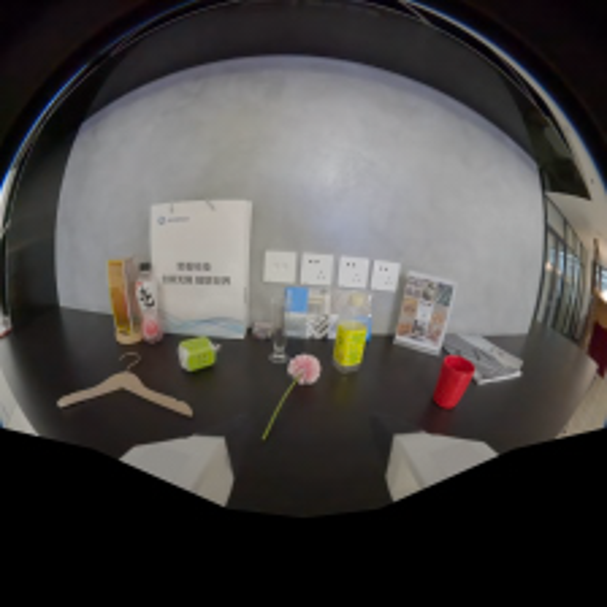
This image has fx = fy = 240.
Q: Distance of pixel column 199, row 163 from the lens, in centimeters? Leave out the unit.
A: 53.7
Q: What's the 3D distance the pink flower near column 304, row 369 to pixel column 250, row 204, in centimeters? Leave out the unit. Not visible? Then just say none.
A: 41.2
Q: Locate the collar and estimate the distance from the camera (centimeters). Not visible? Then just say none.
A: none
